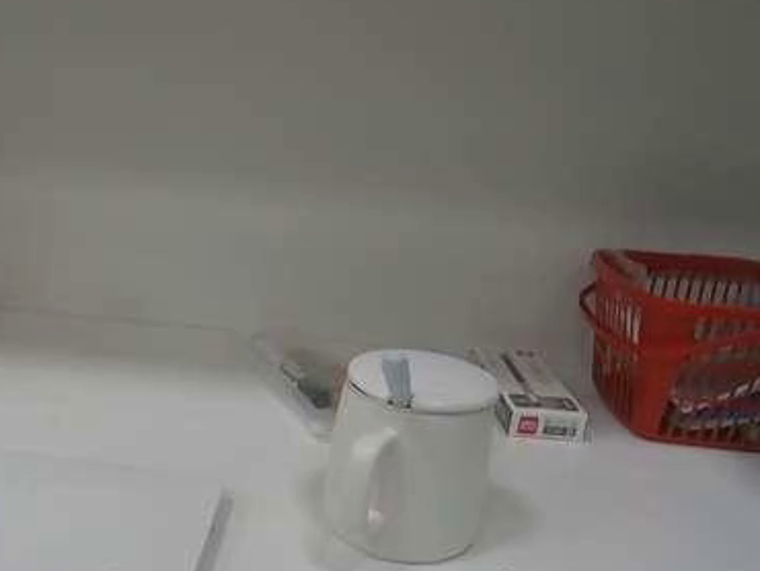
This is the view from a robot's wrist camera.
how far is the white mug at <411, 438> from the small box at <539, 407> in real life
~233 millimeters.
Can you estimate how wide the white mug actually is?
~86 millimeters.
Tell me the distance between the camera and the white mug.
~419 millimeters.
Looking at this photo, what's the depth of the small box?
~613 millimeters.
